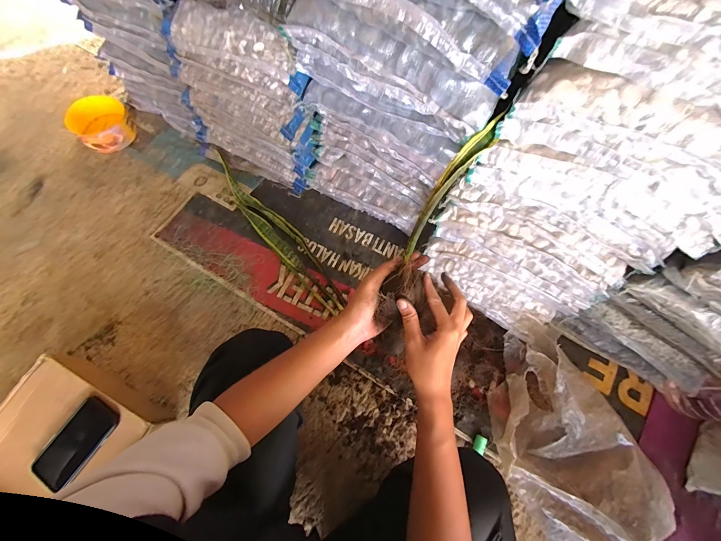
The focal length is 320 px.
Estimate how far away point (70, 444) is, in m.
0.57
